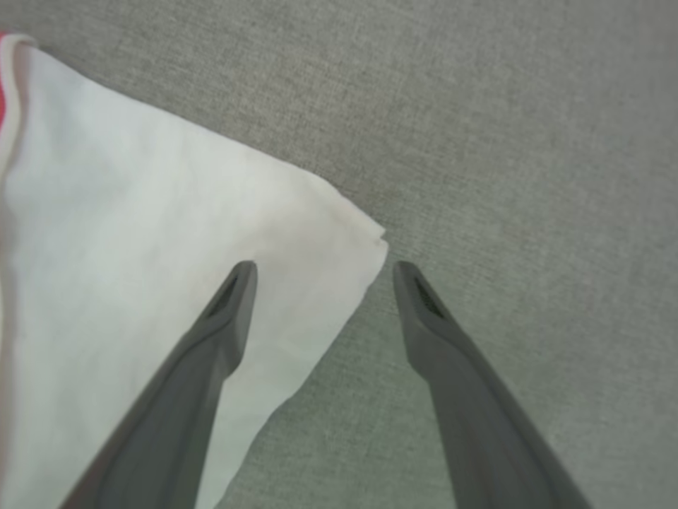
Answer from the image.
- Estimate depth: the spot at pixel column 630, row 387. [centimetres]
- 15 cm
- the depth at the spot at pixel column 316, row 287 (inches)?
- 5 in
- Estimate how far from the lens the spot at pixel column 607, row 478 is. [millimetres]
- 156 mm
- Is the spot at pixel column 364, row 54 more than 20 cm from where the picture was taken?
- no
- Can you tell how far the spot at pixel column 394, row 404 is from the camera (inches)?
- 5 in
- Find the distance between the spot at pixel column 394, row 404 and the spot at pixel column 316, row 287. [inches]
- 2 in
